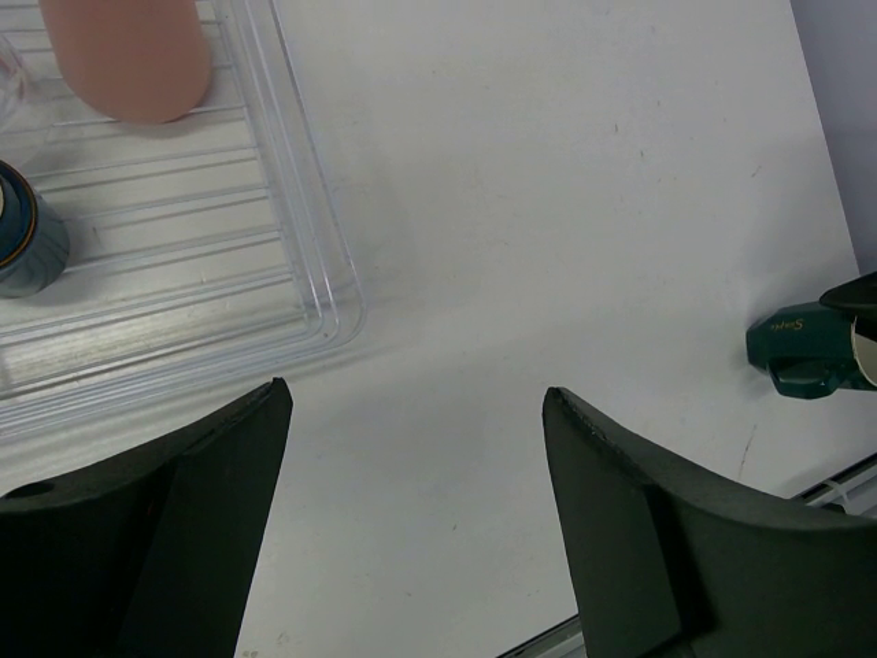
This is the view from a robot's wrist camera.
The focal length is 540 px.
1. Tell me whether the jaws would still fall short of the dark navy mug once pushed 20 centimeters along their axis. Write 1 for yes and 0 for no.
0
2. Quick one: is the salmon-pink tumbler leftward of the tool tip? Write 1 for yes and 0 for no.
1
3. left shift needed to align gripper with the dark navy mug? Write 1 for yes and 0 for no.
1
